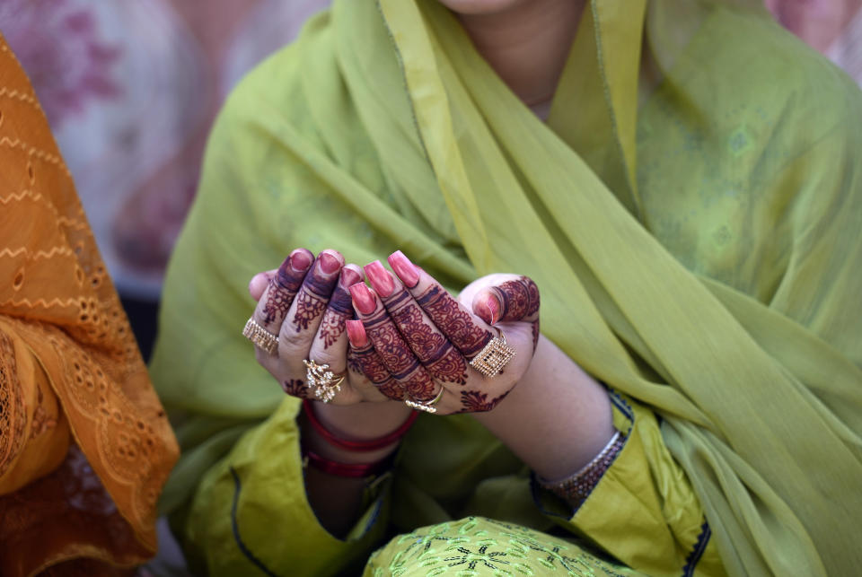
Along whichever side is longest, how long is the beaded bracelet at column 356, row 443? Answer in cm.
It's about 6.0 centimeters long.
